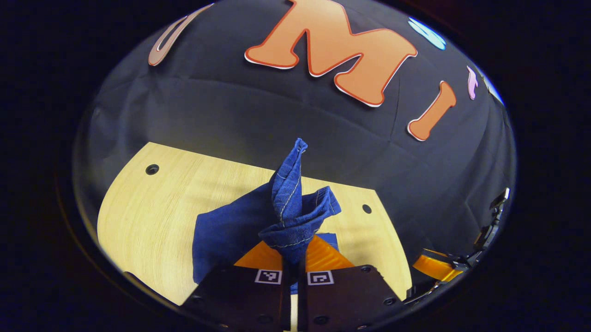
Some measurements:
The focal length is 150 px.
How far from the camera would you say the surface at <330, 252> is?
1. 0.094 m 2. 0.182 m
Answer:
1
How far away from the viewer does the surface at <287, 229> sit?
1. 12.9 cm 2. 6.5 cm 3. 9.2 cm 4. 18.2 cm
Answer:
3
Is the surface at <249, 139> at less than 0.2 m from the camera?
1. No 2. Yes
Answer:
1
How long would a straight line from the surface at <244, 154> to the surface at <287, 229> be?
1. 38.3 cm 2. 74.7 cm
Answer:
1
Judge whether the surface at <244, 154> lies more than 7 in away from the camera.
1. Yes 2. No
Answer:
1
